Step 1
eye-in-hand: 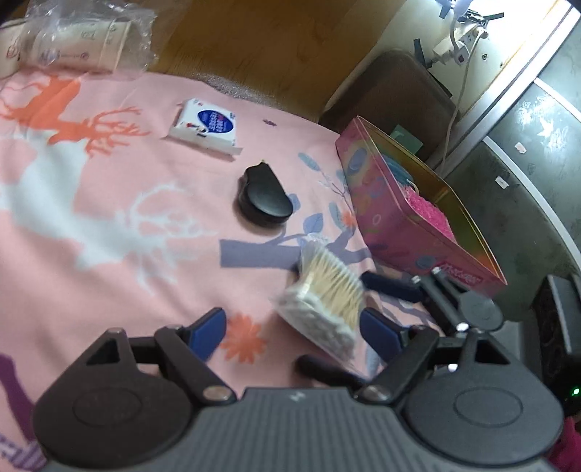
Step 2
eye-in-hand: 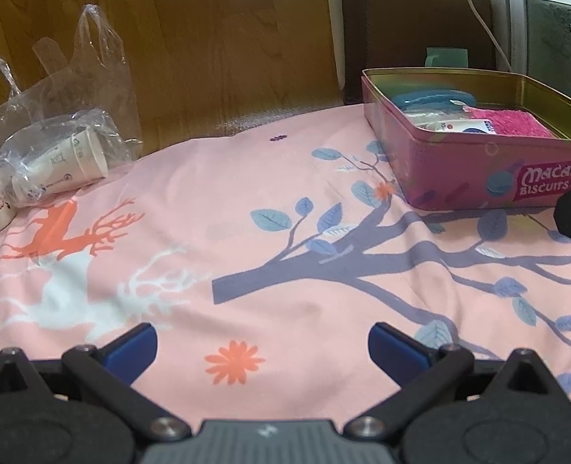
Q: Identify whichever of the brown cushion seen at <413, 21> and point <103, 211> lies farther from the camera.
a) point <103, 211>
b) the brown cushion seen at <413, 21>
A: b
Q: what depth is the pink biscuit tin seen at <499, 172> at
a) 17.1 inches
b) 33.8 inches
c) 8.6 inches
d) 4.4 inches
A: c
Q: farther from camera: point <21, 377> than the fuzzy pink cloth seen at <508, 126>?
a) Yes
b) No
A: b
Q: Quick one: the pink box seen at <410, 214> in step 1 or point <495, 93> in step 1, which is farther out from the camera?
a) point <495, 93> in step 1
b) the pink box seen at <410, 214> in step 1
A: a
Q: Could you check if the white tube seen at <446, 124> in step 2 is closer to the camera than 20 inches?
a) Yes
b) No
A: a
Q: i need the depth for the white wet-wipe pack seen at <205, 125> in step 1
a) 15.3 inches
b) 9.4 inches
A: b
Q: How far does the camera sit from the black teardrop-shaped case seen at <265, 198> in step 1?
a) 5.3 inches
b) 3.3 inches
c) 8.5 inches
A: c
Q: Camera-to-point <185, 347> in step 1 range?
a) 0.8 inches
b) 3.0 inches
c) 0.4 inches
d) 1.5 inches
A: b
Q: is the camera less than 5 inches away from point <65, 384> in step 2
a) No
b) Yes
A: b
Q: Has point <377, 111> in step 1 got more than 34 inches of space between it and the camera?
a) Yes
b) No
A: b
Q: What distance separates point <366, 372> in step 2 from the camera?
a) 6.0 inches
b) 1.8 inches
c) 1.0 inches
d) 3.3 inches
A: a
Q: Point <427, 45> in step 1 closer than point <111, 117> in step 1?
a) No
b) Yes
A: a
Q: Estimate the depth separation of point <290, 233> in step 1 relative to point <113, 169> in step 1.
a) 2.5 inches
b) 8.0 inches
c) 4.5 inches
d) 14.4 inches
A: a
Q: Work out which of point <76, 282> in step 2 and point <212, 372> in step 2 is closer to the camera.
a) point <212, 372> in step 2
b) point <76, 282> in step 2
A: a
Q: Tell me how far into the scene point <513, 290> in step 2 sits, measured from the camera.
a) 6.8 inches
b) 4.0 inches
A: a
